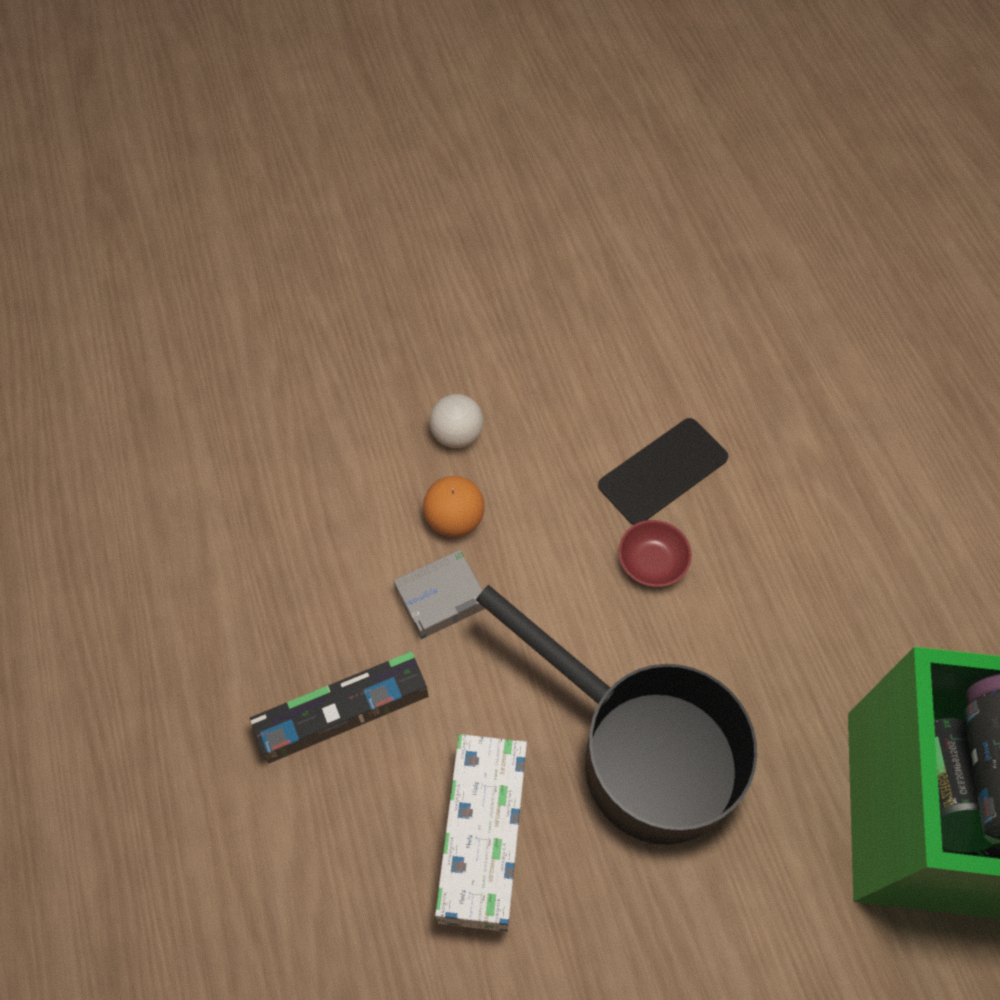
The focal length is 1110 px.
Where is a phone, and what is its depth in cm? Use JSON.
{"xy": [662, 471], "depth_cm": 136.5}
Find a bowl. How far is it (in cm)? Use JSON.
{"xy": [655, 553], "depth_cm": 131.9}
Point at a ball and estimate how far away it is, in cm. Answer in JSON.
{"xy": [456, 421], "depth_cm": 133.5}
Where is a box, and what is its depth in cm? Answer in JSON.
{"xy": [339, 707], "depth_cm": 119.7}
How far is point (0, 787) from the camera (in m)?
1.194
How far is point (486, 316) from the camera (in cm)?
148.2
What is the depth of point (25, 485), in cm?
136.2
